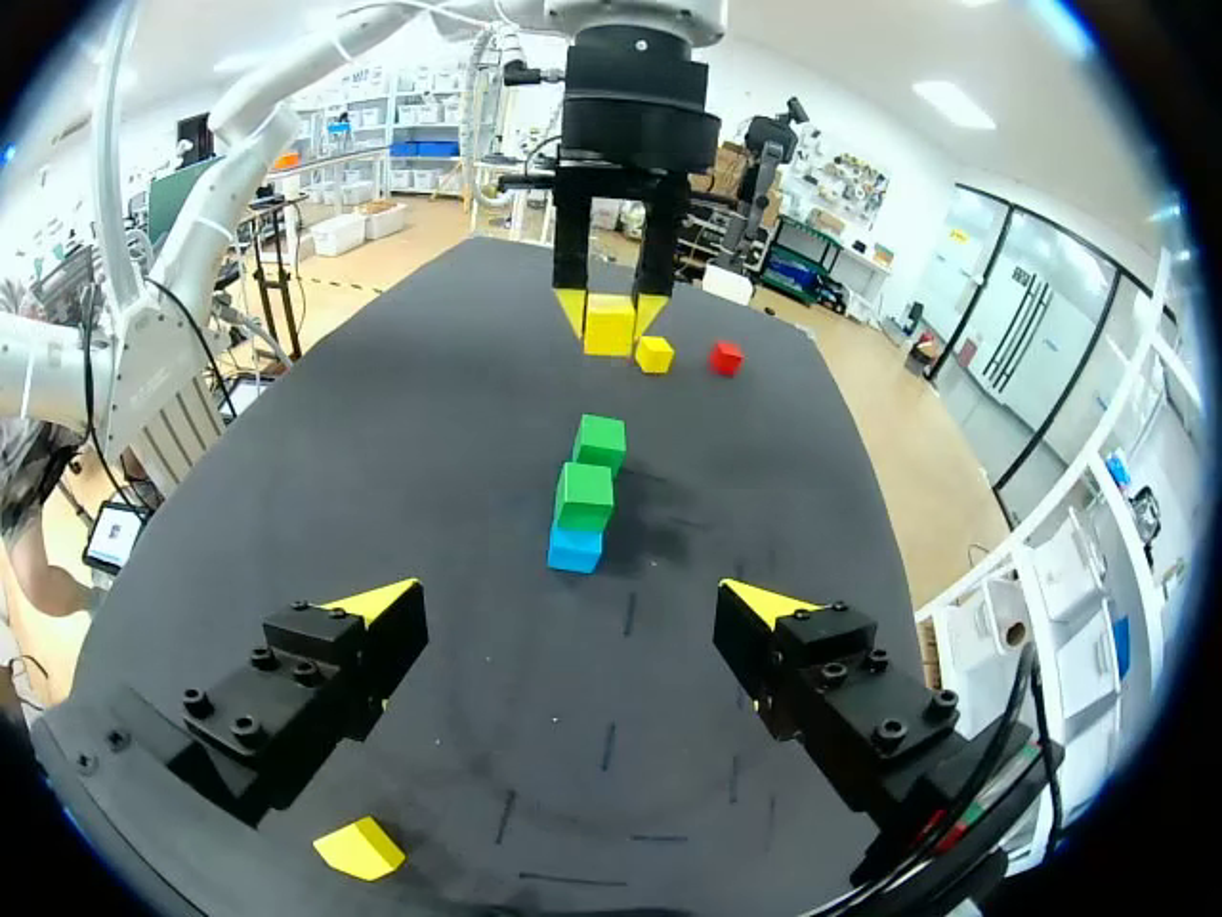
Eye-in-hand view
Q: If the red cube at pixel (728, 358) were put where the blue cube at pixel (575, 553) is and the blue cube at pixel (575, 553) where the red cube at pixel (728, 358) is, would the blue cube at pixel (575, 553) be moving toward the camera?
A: no
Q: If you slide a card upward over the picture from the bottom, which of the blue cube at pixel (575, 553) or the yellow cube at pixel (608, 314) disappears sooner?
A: the blue cube
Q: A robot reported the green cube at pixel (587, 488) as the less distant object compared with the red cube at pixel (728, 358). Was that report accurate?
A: yes
